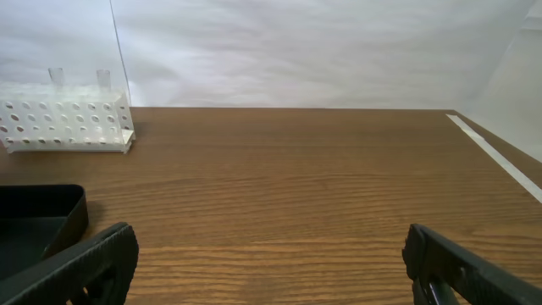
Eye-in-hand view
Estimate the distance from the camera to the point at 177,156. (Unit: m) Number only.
0.452

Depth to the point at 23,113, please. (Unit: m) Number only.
0.403

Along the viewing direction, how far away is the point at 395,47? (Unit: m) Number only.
0.596

